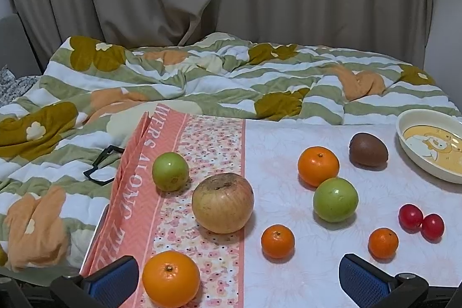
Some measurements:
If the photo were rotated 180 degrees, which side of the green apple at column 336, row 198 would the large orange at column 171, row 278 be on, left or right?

right

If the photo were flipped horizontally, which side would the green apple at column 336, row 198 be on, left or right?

left

